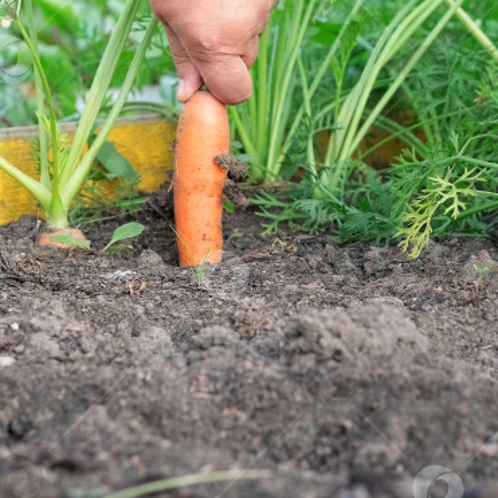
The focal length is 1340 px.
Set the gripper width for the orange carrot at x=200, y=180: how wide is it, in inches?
1.5
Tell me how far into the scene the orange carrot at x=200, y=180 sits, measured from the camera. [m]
0.980
